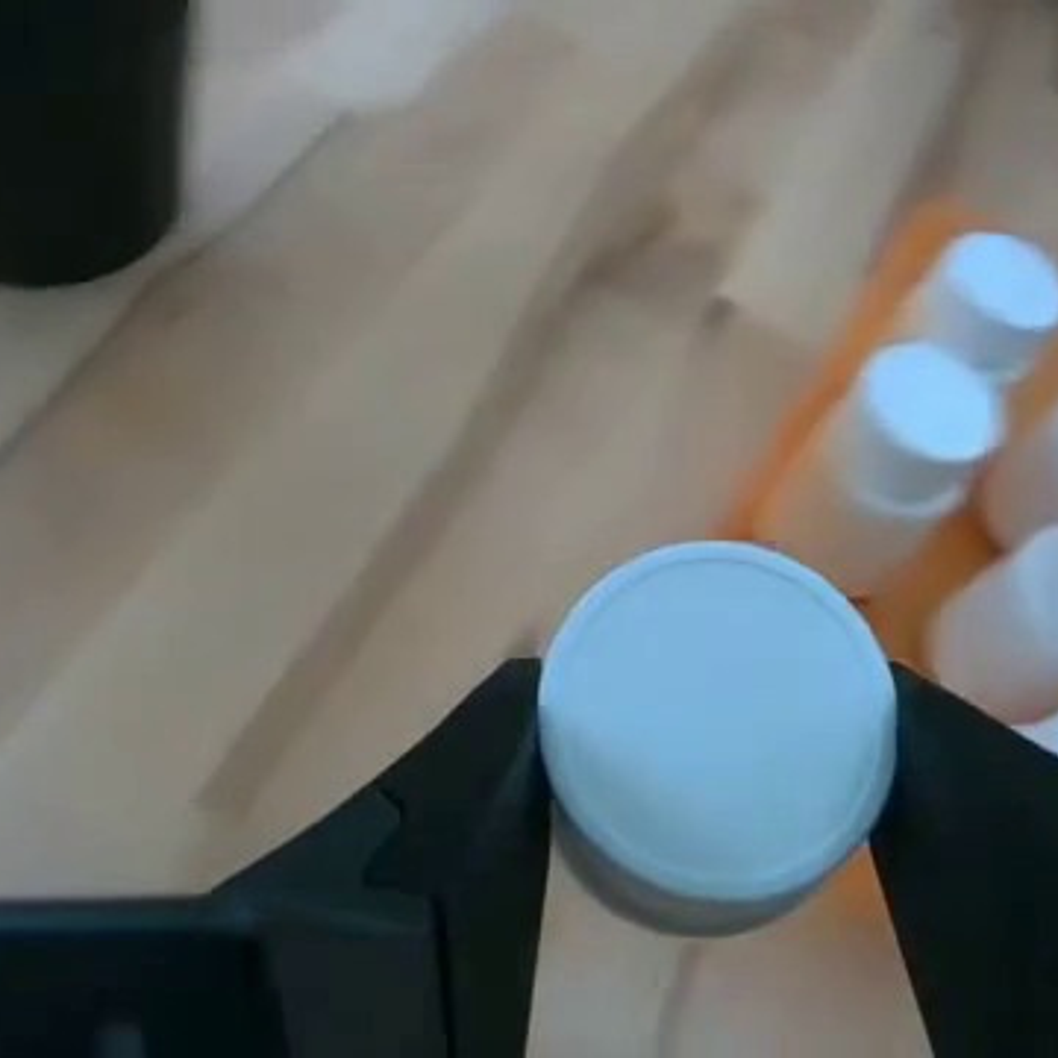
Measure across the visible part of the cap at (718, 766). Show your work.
Actual span ≈ 4.3 cm
Endpoints: (718, 542), (718, 936)
Apparent span = 936 - 542 = 394 px
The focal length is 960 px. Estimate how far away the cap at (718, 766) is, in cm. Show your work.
Depth = focal length * actual span / apparent span = 960 * 4.3 / 394 = 10.5 cm
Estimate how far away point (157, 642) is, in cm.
24.3
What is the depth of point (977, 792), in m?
0.076
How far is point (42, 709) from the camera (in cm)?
22.8
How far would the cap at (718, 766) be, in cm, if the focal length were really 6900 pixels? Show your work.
Depth = focal length * actual span / apparent span = 6900 * 4.3 / 394 = 75.3 cm
